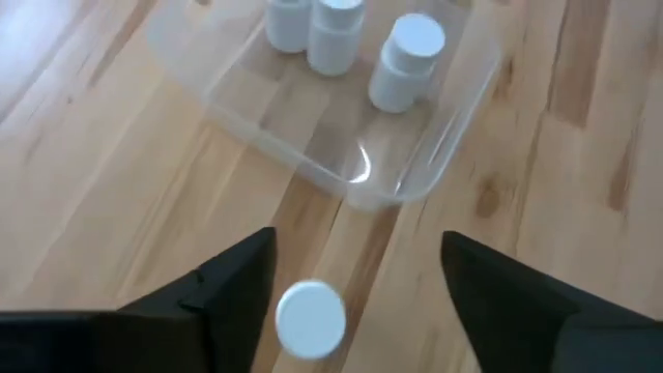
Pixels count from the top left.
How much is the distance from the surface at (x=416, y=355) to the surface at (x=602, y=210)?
About 0.204 m, straight-line.
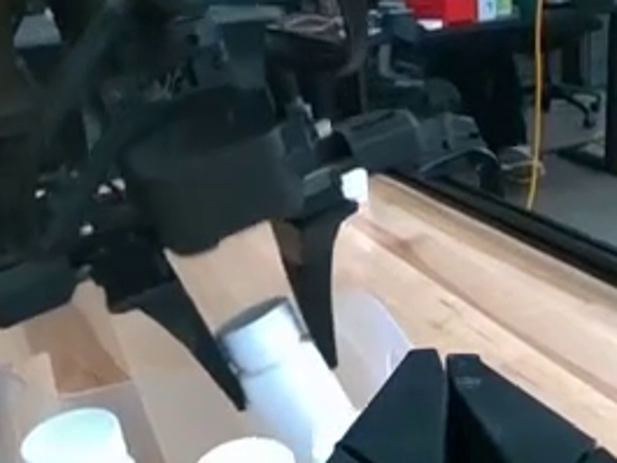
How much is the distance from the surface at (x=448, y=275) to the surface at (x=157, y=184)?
About 0.358 m, straight-line.
